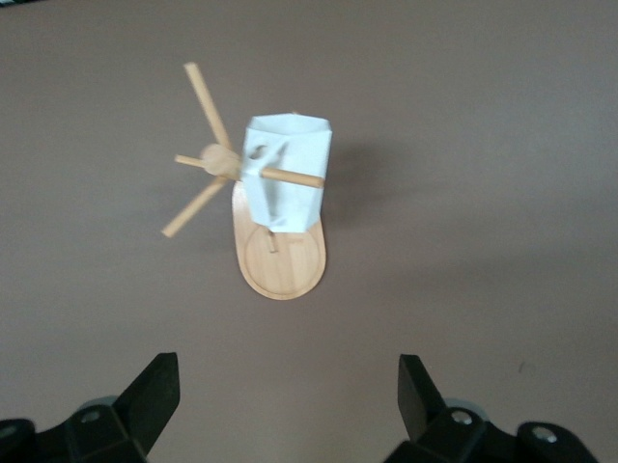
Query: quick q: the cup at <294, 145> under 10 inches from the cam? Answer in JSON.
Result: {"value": false}
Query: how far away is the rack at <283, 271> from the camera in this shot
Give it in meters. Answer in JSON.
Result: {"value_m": 0.586}
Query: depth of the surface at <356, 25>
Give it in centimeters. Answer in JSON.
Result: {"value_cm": 56.5}
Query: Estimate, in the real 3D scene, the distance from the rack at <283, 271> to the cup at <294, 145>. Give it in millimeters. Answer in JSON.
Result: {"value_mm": 291}
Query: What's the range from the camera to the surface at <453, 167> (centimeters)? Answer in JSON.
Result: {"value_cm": 57.8}
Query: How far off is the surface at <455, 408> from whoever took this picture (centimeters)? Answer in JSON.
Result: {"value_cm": 10.9}
